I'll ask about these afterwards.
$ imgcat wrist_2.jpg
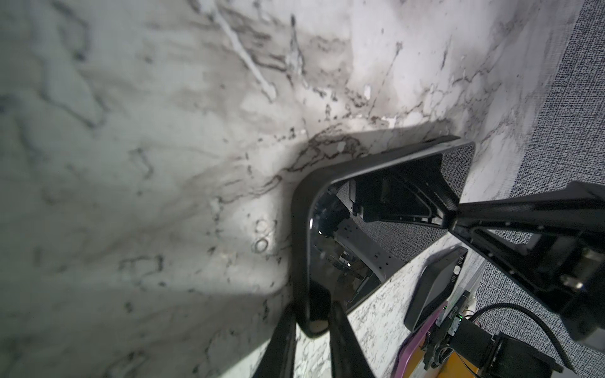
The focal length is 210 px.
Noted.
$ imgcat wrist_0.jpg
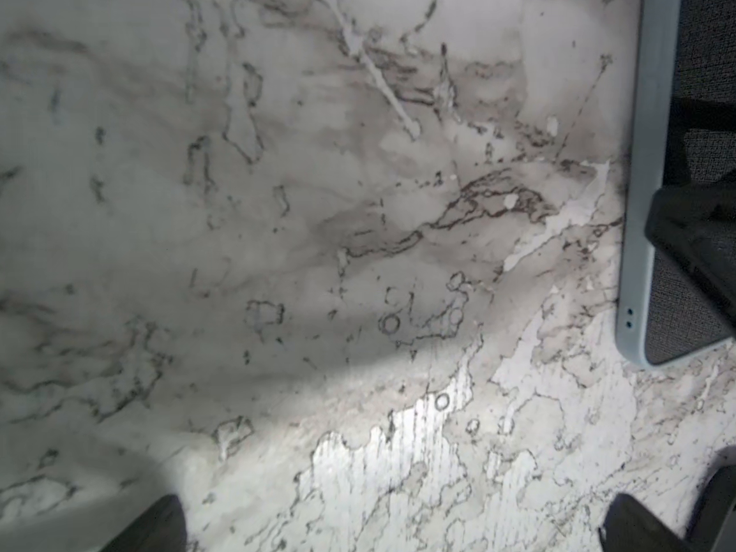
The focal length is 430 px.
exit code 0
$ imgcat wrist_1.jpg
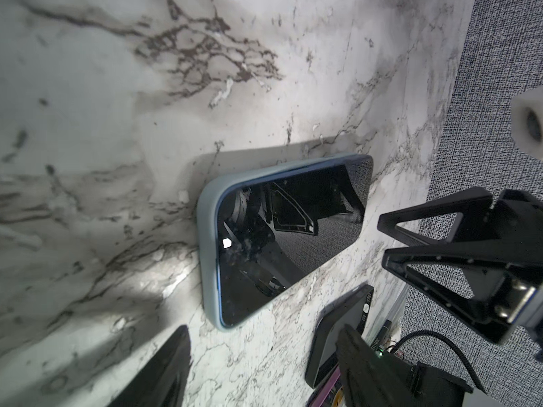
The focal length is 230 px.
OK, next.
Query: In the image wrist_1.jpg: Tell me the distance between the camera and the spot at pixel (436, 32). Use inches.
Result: 12.2 inches
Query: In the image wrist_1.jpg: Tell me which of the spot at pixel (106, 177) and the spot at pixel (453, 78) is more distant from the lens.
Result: the spot at pixel (453, 78)
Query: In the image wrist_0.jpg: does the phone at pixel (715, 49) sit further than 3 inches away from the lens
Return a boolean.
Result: true
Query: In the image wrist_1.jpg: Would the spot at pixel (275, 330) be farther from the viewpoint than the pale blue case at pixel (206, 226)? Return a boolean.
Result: true
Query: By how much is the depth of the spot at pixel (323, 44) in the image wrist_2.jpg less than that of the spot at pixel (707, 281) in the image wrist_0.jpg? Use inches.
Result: 1.6 inches
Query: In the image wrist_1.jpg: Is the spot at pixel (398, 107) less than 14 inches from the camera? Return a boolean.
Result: true
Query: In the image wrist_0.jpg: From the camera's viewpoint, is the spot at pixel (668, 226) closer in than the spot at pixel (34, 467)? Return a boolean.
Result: false
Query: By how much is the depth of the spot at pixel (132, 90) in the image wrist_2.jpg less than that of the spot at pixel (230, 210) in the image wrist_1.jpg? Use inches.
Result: 1.9 inches
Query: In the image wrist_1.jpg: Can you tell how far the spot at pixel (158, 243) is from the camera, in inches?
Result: 3.4 inches
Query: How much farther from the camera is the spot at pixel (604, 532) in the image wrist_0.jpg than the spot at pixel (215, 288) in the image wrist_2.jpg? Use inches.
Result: 0.9 inches
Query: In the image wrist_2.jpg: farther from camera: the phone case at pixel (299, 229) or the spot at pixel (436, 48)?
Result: the spot at pixel (436, 48)
